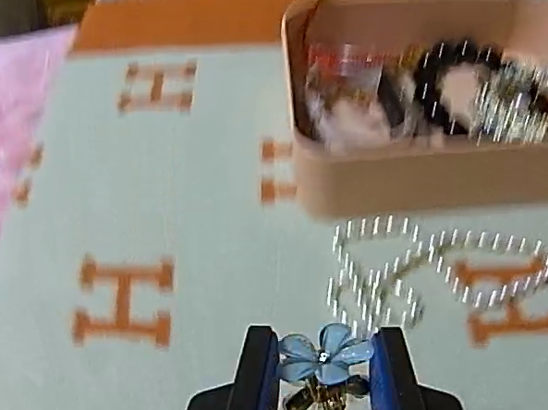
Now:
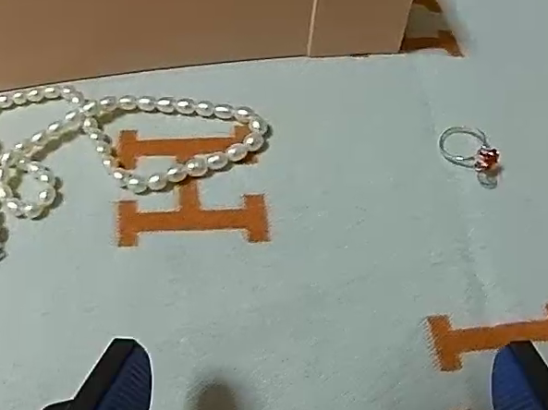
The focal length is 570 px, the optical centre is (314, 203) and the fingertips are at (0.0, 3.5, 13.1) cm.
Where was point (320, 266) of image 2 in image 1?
out of view
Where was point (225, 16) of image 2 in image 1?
[525, 179]
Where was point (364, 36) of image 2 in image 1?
out of view
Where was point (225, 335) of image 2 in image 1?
out of view
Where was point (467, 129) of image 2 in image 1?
out of view
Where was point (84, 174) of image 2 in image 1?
[435, 292]
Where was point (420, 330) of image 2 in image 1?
out of view
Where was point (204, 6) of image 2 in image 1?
[514, 173]
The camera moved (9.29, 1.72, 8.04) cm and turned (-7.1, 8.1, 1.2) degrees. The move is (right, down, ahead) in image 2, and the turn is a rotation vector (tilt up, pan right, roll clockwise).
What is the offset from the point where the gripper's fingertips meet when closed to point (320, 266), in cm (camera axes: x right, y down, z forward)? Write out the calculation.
In image 1: out of view, so can't triangulate
Depth ≈ 16.4 cm
Right of the camera = (x - centre x) * depth / focal length = (320 - 314) * 16.4 / 570 = 0.2 cm
Down from the camera = (y - centre y) * depth / focal length = (266 - 203) * 16.4 / 570 = 1.8 cm
From the fingertips = (right, down, depth) - fingertips = (0.2, 1.8, 16.4) - (0.0, 3.5, 13.1) = (0.2, -1.7, 3.3) cm
Is that point where the fingertips would close? no
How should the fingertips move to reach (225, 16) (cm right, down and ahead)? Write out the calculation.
In image 1: (525, 179)
Lens distortion: too large to triangulate
Depth ≈ 18.5 cm
Right of the camera ≈ -3.0 cm
Down from the camera ≈ -6.4 cm
From the fingertips = (right, down, depth) - fingertips = (-3.0, -6.4, 18.5) - (0.0, 3.5, 13.1) = (-3.0, -9.9, 5.4) cm
Is that point where the fingertips would close? no
